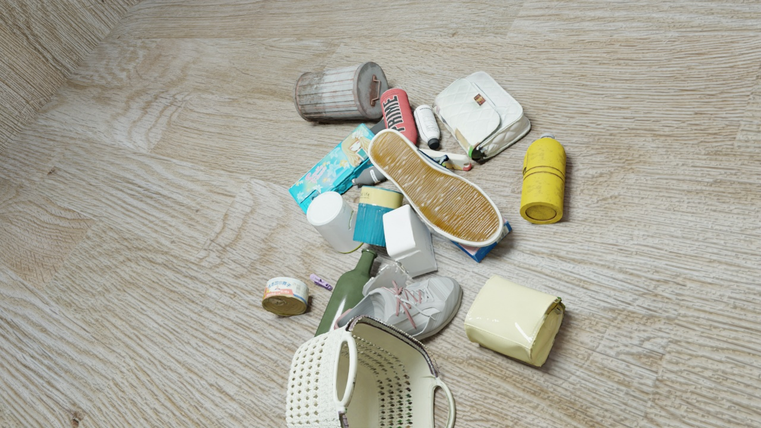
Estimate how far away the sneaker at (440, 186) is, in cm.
98.6
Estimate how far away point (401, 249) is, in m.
0.91
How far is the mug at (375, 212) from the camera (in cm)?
104.9
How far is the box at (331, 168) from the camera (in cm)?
120.3
